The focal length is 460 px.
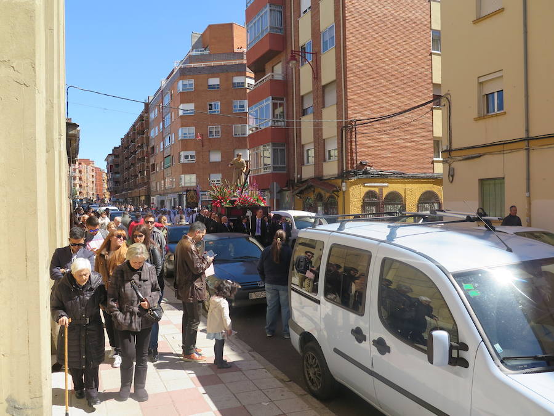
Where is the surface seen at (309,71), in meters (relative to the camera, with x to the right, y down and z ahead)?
(1.76, -7.44, 24.78)

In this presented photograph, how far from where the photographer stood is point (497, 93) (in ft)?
43.9

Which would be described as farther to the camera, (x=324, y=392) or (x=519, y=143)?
(x=519, y=143)

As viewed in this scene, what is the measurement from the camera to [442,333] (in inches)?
115

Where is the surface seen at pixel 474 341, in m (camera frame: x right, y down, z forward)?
(1.27, 0.86, 2.93)

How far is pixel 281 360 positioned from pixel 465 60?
12.0 m

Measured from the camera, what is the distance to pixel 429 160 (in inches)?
934

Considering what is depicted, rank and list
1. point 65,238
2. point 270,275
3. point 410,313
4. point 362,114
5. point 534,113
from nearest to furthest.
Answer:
point 410,313, point 270,275, point 65,238, point 534,113, point 362,114

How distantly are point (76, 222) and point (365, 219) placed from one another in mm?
13599

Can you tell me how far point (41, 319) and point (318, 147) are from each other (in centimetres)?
2198

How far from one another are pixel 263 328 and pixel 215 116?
138 ft

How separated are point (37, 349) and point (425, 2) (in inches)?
1009

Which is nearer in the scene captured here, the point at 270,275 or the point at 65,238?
the point at 270,275

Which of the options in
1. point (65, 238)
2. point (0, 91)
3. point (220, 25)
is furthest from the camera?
point (220, 25)

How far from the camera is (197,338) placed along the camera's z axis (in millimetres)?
7055

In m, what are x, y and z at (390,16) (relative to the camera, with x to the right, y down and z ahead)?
(5.75, -9.69, 23.06)

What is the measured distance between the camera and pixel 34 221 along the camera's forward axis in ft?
9.66

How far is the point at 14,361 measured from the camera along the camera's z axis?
2.96 meters

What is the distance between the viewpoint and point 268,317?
7281 millimetres

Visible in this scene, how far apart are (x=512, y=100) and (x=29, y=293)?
13.2 metres

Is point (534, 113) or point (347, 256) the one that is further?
point (534, 113)

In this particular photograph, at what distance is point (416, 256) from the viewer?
3533 mm

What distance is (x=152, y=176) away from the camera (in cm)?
6944
